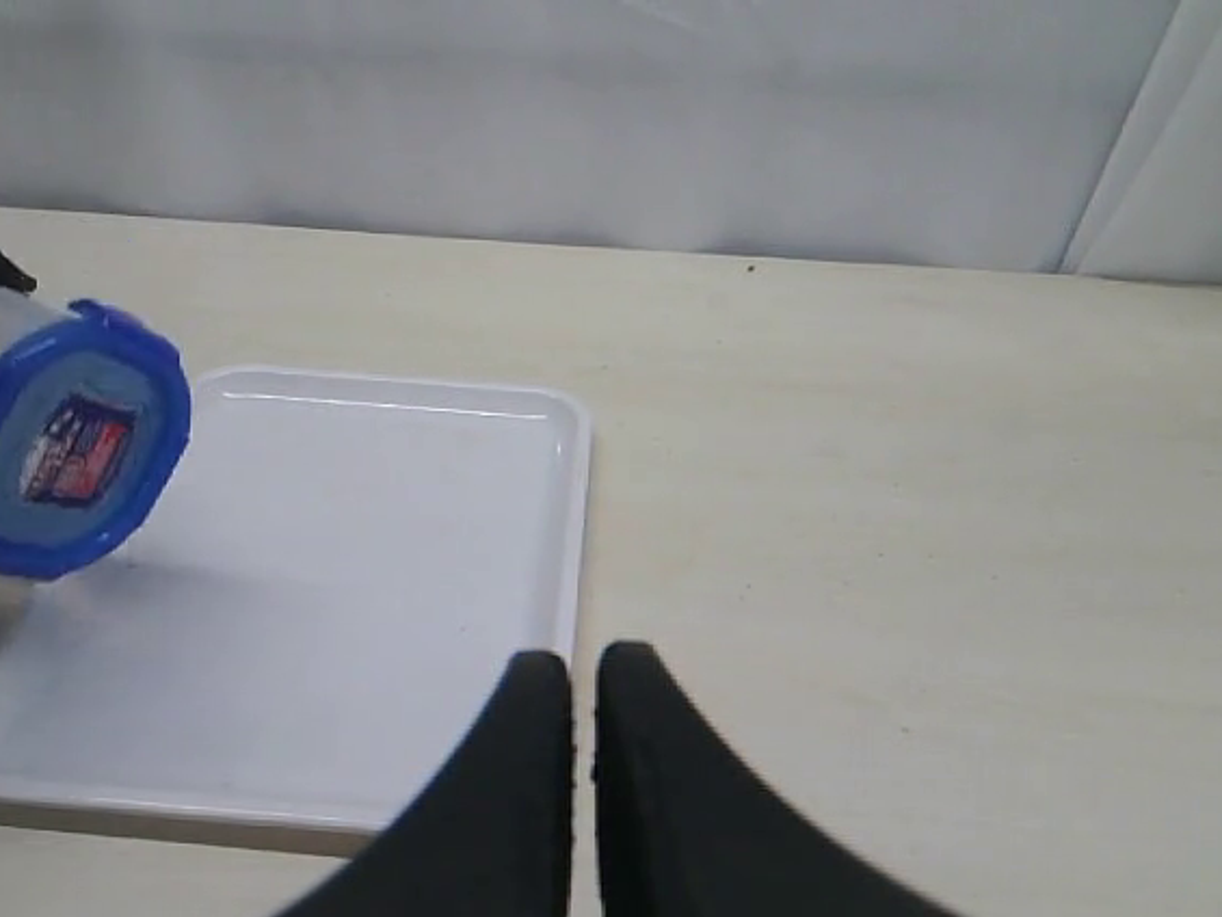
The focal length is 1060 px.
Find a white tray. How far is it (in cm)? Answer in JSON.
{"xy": [280, 658], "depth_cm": 39.5}
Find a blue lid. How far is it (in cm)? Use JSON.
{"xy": [50, 444], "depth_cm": 31.0}
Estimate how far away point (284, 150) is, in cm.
68.6
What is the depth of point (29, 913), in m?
0.310
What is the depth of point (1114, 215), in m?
0.664
